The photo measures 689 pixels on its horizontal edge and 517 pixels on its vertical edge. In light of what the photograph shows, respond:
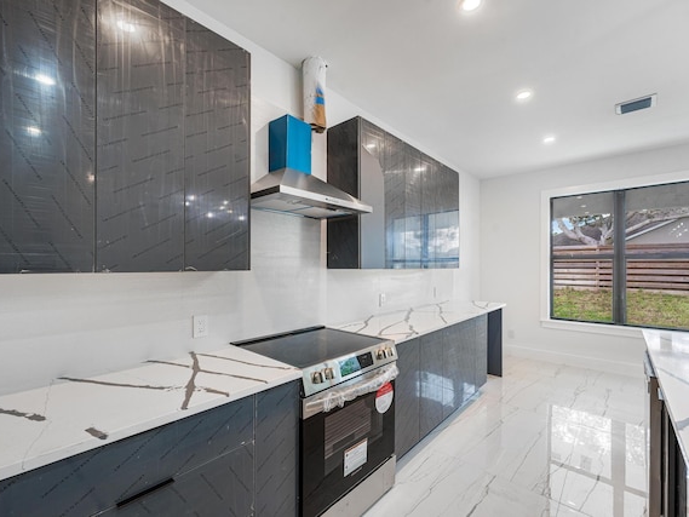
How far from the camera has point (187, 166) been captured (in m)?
1.36

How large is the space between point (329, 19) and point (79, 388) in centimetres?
211

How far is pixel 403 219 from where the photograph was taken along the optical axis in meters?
2.72

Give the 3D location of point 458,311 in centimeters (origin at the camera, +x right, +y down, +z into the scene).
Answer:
(113, 53, 329)

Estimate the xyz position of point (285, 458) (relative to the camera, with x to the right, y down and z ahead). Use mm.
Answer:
(-260, 866, 1396)

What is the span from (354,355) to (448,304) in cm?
249

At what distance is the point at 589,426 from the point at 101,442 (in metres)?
3.46

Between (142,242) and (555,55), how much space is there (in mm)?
2564

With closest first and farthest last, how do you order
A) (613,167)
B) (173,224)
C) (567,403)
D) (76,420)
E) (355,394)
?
(76,420) < (173,224) < (355,394) < (567,403) < (613,167)

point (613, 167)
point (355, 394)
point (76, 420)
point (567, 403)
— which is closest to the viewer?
point (76, 420)

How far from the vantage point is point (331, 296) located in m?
2.50

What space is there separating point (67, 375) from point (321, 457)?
115 cm

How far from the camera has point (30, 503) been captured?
2.62 ft

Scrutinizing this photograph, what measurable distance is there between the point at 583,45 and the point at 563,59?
14 cm

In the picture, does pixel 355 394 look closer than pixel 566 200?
Yes

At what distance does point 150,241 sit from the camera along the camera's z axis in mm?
1246

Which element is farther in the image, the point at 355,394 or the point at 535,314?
the point at 535,314

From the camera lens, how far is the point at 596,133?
3337 millimetres

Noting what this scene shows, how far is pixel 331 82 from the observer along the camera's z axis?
7.91ft

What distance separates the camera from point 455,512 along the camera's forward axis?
1.84 metres

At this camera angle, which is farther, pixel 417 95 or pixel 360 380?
pixel 417 95

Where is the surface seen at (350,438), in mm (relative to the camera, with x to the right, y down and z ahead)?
(28, 935, 1682)

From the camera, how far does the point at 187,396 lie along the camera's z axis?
3.76ft
